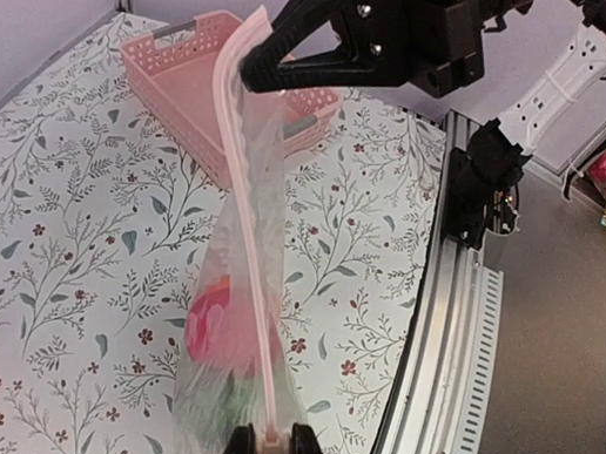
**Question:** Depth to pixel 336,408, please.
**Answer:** It's roughly 40.4 cm from the lens.

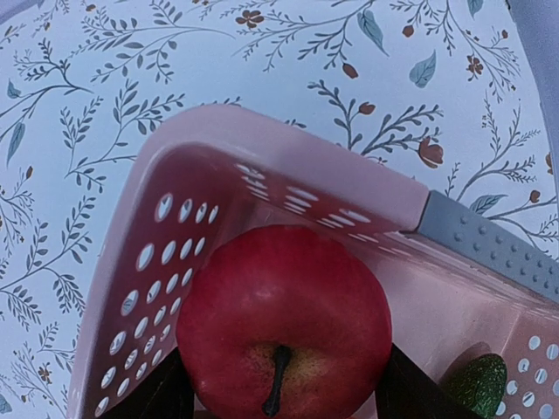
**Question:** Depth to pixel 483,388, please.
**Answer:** It's roughly 10.4 cm from the lens.

